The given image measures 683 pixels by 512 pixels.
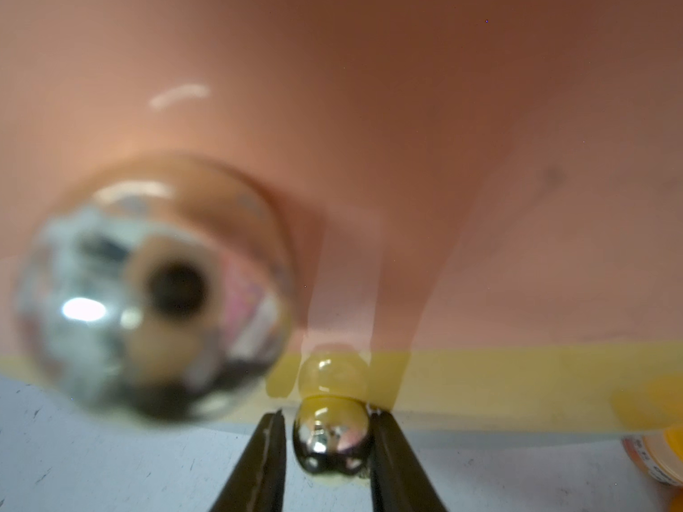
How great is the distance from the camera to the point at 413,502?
0.207 feet

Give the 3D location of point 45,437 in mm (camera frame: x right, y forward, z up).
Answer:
(-254, 248, -146)

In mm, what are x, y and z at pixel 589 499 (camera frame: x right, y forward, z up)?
(136, 169, -125)

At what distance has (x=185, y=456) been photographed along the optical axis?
0.720 ft

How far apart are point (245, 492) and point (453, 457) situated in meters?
0.172

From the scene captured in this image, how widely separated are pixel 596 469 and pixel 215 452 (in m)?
0.242

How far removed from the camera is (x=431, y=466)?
18.9 centimetres

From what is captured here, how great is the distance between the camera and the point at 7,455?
0.246 meters

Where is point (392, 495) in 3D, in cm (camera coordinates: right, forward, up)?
(1.2, 6.9, -5.1)

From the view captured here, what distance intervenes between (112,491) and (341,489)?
0.173m

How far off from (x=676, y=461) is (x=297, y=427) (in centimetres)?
19.1

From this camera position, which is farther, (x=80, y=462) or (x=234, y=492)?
(x=80, y=462)

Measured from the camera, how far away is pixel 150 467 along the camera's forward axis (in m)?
0.220

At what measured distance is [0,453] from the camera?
0.248 meters

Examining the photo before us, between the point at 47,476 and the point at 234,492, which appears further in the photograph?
the point at 47,476

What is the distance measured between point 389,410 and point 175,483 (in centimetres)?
21.0

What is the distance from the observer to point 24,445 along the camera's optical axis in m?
0.249

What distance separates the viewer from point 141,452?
22.7cm

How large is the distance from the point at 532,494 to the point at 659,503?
60 mm

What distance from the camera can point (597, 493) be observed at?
0.557 ft
